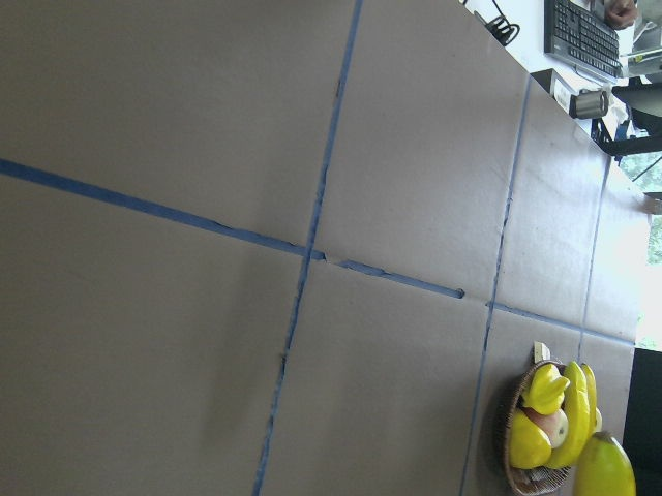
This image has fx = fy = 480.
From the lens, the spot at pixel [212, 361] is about 430 mm away.
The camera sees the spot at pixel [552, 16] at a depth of 1063 mm.
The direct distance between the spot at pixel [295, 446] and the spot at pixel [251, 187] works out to 271 mm.
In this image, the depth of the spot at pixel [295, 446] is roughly 500 mm.
